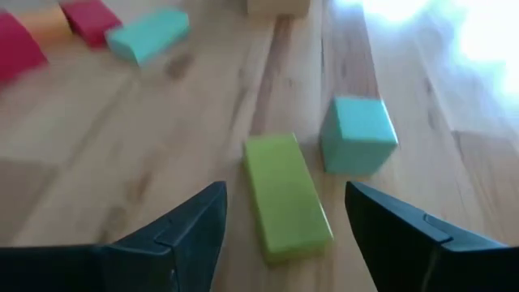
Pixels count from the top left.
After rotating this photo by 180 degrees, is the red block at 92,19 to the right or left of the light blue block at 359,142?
right
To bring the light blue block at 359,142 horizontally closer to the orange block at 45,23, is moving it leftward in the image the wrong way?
no
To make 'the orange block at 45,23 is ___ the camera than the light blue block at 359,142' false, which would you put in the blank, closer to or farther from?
closer to
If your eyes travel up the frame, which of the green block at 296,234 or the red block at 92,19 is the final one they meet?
the red block
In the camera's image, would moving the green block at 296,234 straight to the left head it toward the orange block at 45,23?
yes
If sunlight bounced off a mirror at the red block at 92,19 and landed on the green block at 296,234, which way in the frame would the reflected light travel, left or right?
right
